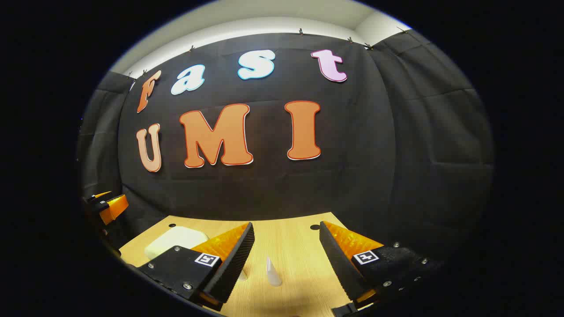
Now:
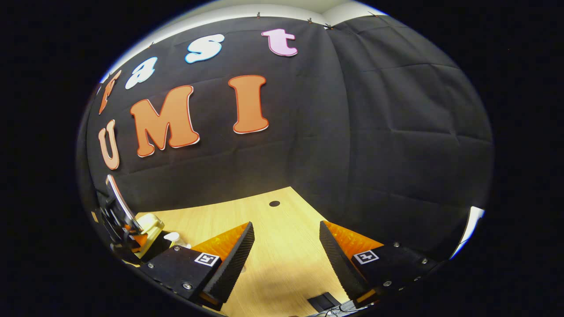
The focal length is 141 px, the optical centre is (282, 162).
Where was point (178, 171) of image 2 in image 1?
[225, 187]
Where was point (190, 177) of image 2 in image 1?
[236, 194]
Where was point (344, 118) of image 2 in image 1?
[390, 148]
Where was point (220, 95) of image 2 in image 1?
[275, 118]
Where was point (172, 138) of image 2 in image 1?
[224, 155]
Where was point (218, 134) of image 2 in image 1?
[270, 157]
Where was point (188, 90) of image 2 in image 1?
[245, 109]
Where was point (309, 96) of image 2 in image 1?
[359, 125]
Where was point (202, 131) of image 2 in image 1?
[256, 153]
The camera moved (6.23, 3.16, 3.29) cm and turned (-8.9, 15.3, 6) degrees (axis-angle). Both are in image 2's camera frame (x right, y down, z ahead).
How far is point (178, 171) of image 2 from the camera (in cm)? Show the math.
Match in image 1: (225, 187)
Lens distortion: too large to triangulate
Depth by eye: about 54.5 cm
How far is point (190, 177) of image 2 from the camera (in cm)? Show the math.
Match in image 1: (236, 194)
Lens distortion: too large to triangulate
Depth by eye: about 58.2 cm
